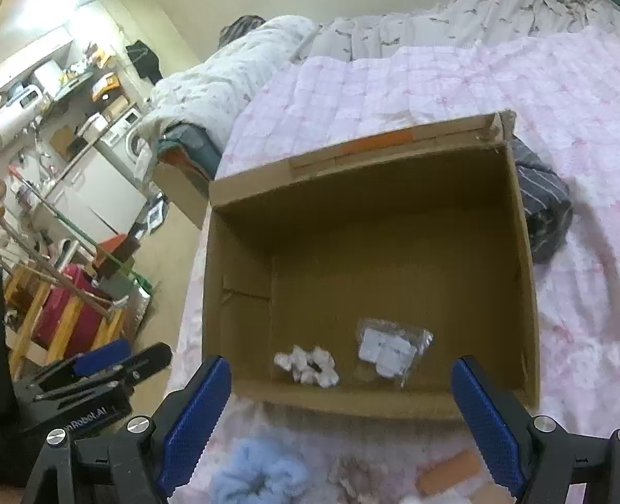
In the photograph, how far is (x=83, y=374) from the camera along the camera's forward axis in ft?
0.642

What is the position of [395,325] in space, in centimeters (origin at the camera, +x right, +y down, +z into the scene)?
(8.1, 7.0, 28.9)

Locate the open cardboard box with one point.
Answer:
(243,278)

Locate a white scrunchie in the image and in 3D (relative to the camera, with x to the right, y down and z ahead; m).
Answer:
(307, 365), at (-0.003, 0.113, 0.305)

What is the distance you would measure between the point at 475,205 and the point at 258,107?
1.950 feet

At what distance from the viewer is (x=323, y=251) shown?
1.168 feet

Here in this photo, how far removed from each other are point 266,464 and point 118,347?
16.6 cm

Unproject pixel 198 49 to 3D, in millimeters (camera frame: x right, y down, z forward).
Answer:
(-673, -1172, 1496)

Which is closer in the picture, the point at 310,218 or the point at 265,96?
the point at 310,218

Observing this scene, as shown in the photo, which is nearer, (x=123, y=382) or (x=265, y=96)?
(x=123, y=382)

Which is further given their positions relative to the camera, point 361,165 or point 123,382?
point 361,165

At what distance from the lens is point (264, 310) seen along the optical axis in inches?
14.47

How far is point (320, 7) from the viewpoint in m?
1.269

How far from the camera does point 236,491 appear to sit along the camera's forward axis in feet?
0.716

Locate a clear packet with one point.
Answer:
(390,346)

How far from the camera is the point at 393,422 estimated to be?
239 millimetres

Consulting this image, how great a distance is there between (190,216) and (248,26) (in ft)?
2.652

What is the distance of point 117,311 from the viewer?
4.619 ft

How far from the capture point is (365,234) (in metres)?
0.333

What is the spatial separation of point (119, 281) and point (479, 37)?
197.3cm

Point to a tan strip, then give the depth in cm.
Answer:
[450,473], 18.4 cm

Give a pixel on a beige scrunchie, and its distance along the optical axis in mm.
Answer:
(359, 496), 202 mm
